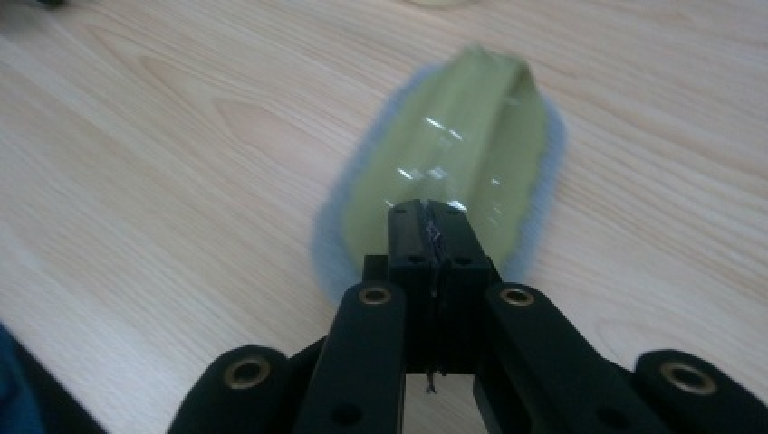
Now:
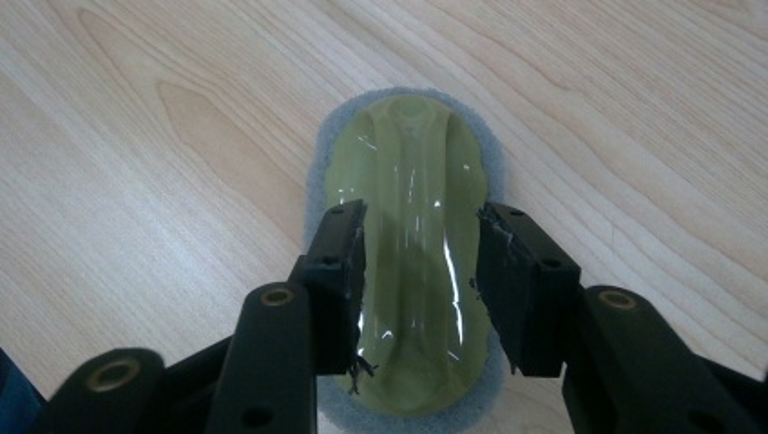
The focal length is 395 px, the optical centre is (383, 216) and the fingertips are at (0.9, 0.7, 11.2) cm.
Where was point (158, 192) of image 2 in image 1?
[220, 184]
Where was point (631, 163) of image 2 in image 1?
[651, 120]
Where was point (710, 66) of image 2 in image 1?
[679, 52]
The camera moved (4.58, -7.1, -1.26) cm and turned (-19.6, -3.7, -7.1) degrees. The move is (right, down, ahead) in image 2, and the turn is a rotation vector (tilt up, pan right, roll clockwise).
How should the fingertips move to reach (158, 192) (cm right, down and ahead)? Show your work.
Same point in image 1: (220, 184)
Lens distortion: small
Without the rotation = (220, 184) rotated by (19.6, 3.7, 7.1) degrees = (249, 20)
Parallax in y = 20 - 192 = -172 px
Pixels from centre = 20 - 216 = -196 px
Depth = (focal length * move down - pixels from centre * move ahead) / parallax = (395 * (-7.1) - (-196) * (-1.26)) / (-172) = (-2804.5 - 246.96) / (-172) = -3051.46 / (-172) = 17.7 cm
Right of the camera = (x - centre x) * depth / focal length = (158 - 383) * 17.7 / 395 = -10.1 cm
Down from the camera = (y - centre y) * depth / focal length = (192 - 216) * 17.7 / 395 = -1.1 cm
Offset = (right, down, depth) - fingertips = (-10.1, -1.1, 17.7) - (0.9, 0.7, 11.2) = (-11.0, -1.8, 6.5) cm
Between the fingers? no
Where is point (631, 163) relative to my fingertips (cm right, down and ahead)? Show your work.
Same point in image 1: (651, 120)
Lens distortion: small
Without the rotation = (651, 120) rotated by (19.6, 3.7, 7.1) degrees = (756, -7)
Parallax in y = -7 - 163 = -170 px
Pixels from centre = -7 - 216 = -223 px
Depth = (focal length * move down - pixels from centre * move ahead) / parallax = (395 * (-7.1) - (-223) * (-1.26)) / (-170) = (-2804.5 - 280.98) / (-170) = -3085.48 / (-170) = 18.1 cm
Right of the camera: about 11.5 cm
Down from the camera: about -2.5 cm
Offset = (right, down, depth) - fingertips = (11.5, -2.5, 18.1) - (0.9, 0.7, 11.2) = (10.6, -3.2, 6.9) cm
Between the fingers? no
